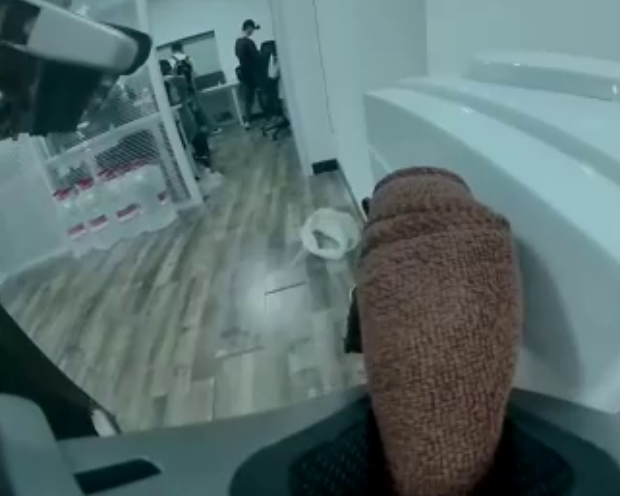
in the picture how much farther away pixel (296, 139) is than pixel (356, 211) about 2 feet
